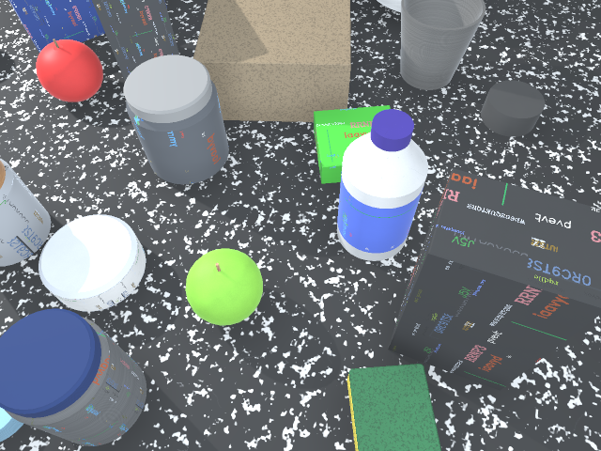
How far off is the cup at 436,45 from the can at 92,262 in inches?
15.9 in
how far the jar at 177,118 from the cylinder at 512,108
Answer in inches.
13.7 in
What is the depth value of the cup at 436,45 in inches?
20.0 in
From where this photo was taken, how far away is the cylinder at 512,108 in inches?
20.2 in
